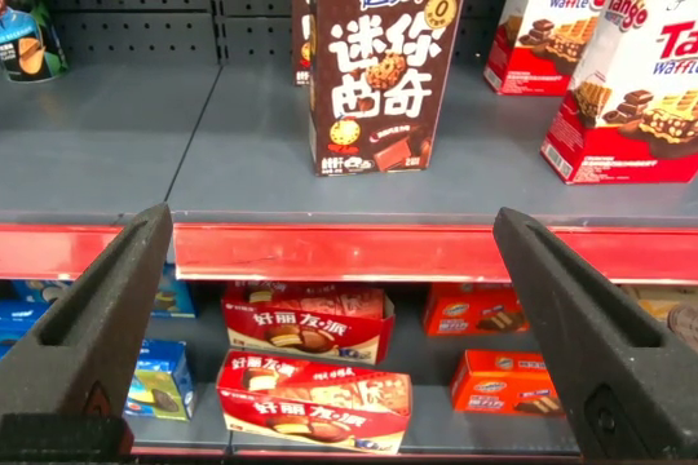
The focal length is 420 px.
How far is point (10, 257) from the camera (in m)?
0.296
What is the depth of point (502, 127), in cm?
37.6
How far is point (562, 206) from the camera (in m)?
0.292
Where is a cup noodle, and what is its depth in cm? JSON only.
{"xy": [636, 124], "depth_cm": 28.3}
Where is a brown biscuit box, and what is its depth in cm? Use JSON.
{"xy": [380, 40], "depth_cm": 26.0}
